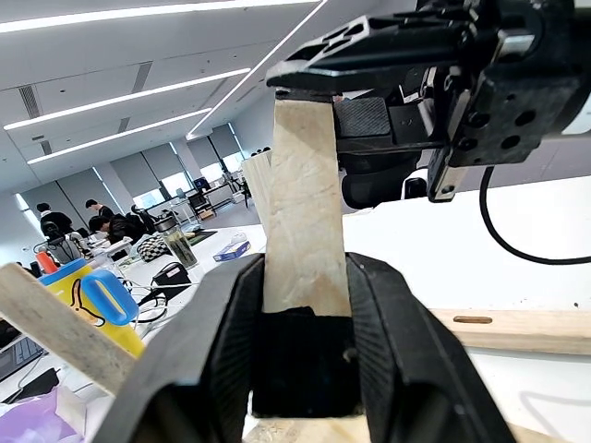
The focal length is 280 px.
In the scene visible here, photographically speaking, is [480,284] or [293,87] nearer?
[293,87]

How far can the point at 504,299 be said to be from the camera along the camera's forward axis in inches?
11.93

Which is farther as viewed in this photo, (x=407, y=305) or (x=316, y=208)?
(x=316, y=208)

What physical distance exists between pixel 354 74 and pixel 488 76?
0.143ft

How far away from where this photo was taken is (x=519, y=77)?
0.293 feet

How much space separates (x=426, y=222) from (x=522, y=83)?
0.484m

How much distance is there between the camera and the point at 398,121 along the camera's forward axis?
0.456 ft

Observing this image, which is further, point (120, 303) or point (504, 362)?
point (120, 303)

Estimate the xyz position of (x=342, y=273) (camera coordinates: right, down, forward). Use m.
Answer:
(0.013, 0.010, 0.088)

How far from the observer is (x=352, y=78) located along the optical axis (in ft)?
0.337

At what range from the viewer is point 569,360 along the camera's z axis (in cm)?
22.1

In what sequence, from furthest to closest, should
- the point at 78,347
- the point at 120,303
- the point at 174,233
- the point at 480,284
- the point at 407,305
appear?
the point at 174,233 → the point at 120,303 → the point at 480,284 → the point at 78,347 → the point at 407,305

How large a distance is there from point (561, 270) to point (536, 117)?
0.298 meters

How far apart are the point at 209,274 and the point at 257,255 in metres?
0.017

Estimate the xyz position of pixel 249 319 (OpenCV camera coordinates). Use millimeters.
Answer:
(-14, 21, 76)

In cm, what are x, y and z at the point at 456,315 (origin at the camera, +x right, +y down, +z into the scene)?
(16.4, 7.8, 29.6)

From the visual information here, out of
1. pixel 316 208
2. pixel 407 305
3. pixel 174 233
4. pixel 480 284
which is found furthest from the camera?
pixel 174 233

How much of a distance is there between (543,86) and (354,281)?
89 millimetres

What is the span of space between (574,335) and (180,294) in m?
0.782

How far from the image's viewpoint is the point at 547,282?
0.300m

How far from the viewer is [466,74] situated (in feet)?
0.331

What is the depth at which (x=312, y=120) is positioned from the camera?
0.398 ft

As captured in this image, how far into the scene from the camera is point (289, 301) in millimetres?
86
